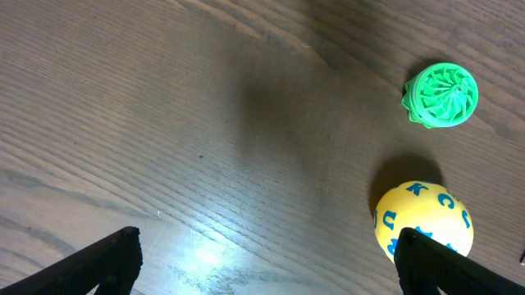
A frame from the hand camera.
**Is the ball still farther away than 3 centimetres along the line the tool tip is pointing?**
Yes.

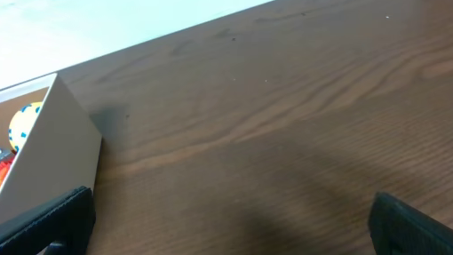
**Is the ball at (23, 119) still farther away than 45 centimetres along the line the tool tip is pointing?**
No.

